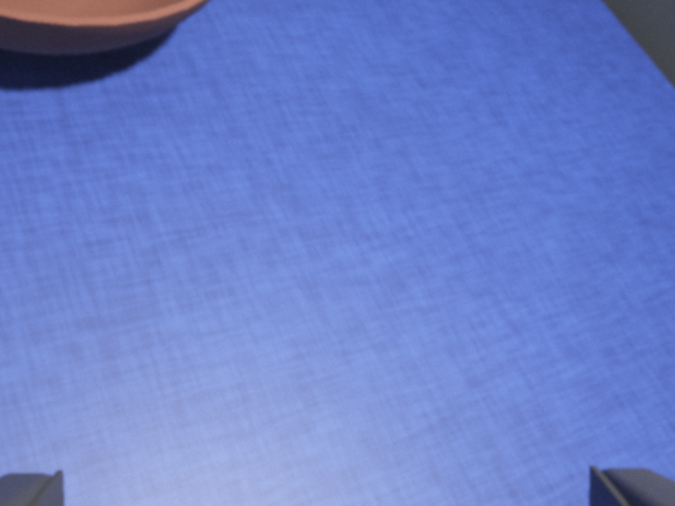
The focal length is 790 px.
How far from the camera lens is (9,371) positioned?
202mm

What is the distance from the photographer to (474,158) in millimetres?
325

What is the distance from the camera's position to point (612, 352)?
0.29 meters

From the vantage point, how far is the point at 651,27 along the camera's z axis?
0.45 m

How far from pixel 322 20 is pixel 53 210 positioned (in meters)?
0.16

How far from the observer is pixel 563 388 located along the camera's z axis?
0.27m

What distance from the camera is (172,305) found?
231 millimetres

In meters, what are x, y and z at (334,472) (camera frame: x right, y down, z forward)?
(-0.001, 0.061, 0.223)

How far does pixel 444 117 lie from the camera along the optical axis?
1.091ft

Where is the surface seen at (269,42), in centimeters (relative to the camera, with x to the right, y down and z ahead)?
(-2.8, -8.6, 31.5)

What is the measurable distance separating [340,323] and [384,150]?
0.08 metres

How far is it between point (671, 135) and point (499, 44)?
0.10 meters

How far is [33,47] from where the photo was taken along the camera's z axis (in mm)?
230

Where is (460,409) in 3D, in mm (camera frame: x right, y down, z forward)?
(39, 49, 252)

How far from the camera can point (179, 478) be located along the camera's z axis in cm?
20.5
